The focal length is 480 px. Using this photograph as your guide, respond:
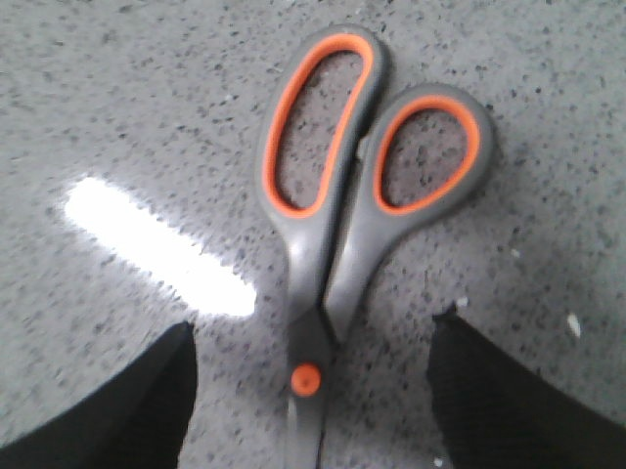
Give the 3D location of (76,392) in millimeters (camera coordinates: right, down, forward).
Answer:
(-87, 61, 174)

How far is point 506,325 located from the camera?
168 mm

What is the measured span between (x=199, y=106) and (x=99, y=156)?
0.136 feet

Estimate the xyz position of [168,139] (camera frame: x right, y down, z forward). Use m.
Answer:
(-0.055, -0.031, 0.177)

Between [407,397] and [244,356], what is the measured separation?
0.059m

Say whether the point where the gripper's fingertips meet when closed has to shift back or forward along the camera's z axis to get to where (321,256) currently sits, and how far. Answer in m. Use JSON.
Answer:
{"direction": "forward", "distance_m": 0.045}

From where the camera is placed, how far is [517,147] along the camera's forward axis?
6.69 inches

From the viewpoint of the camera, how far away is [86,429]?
0.235 ft

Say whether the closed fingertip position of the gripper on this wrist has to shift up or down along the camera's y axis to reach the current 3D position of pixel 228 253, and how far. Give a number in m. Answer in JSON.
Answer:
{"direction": "up", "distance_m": 0.021}

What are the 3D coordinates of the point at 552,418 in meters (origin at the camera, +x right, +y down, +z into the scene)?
(0.035, 0.029, 0.072)

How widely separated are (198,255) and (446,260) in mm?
89

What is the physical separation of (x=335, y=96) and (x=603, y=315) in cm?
12.0

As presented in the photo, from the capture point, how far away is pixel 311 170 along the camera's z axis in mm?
173

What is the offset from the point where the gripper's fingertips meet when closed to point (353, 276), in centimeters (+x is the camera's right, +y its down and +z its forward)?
(1.2, -1.4, 4.4)

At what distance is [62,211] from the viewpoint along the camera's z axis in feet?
0.584

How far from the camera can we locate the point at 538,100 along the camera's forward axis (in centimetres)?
17.1

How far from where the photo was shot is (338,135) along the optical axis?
162 millimetres

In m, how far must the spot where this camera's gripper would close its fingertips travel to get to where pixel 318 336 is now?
0.048

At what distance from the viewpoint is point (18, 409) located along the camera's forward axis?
0.175 metres

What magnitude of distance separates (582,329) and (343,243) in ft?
0.286

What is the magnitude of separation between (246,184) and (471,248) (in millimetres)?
84

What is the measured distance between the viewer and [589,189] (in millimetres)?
168
